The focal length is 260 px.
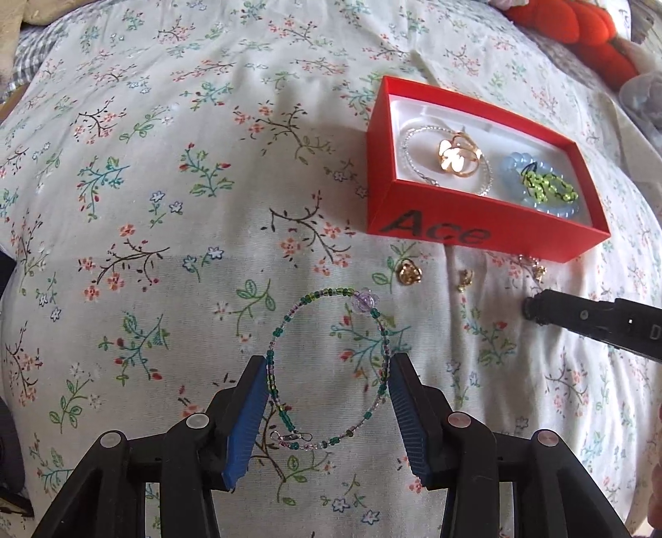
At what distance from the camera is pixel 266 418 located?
0.462 feet

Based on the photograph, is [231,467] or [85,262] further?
[85,262]

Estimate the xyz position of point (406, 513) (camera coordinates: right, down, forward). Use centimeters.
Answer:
(4.1, 12.9, 12.7)

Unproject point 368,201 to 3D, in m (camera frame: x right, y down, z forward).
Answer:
(0.024, -0.052, 0.198)

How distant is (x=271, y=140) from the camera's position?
0.641 ft

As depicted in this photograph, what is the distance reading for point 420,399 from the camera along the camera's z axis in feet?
0.28

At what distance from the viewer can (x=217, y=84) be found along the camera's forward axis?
210 millimetres

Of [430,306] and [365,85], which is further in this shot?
[365,85]

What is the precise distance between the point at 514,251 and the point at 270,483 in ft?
0.71

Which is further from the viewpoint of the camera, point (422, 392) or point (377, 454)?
point (377, 454)

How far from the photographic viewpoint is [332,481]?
0.13 m

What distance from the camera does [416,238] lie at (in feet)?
0.63

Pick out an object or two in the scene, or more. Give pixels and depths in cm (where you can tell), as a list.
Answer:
- gold ornament (409,274): 18.4 cm
- orange plush (579,37)
- red box (476,233): 17.7 cm
- blue bead bracelet (542,186)
- gold ring (457,155)

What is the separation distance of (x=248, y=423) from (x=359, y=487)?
89 millimetres

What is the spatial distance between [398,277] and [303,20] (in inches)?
13.48

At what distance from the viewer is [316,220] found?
181mm

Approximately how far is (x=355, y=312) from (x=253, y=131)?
0.15 m

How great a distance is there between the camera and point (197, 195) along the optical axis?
0.17 metres
